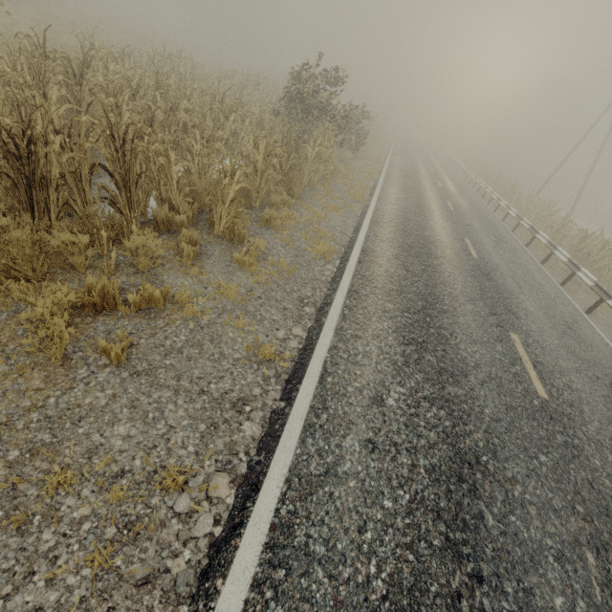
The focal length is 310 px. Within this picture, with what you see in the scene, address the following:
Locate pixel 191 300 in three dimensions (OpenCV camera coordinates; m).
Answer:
(-1.63, -0.07, 4.36)

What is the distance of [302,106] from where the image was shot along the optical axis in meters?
13.0

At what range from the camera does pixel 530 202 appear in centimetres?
2272

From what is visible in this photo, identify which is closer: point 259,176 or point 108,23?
point 259,176

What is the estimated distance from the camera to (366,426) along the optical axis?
136 inches

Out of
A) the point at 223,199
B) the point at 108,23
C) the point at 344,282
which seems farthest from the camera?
the point at 108,23

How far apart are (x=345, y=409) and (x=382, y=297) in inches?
112

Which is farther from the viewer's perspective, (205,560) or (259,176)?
(259,176)

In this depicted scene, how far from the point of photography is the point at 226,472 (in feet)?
9.10

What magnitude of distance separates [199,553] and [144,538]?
1.37 feet

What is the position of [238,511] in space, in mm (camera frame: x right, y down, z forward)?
(-557, 1694, 2527)

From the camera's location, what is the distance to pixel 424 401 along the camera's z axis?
402cm

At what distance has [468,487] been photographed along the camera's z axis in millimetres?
3225

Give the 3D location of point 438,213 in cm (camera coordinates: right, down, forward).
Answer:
(556, -387, 1284)

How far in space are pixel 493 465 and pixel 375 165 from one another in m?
17.6

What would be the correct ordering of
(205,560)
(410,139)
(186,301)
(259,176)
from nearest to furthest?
(205,560), (186,301), (259,176), (410,139)

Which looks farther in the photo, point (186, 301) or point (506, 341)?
point (506, 341)

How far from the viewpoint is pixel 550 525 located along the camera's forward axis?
318 centimetres

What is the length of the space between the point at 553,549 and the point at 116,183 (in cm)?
702

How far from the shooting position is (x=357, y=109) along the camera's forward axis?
675 inches

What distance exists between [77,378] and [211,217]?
12.6ft
